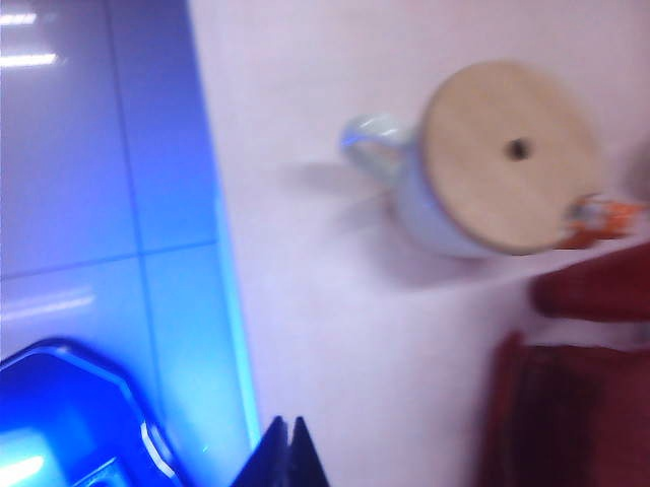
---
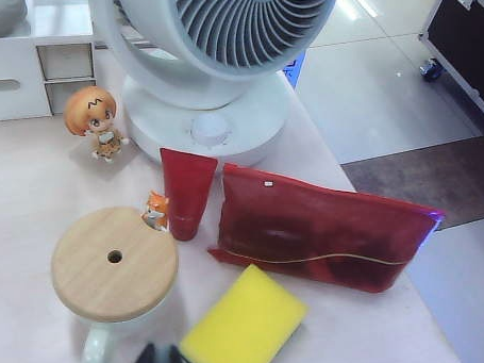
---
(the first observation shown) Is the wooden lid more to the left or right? Right.
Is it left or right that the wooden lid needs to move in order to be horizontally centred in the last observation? Right.
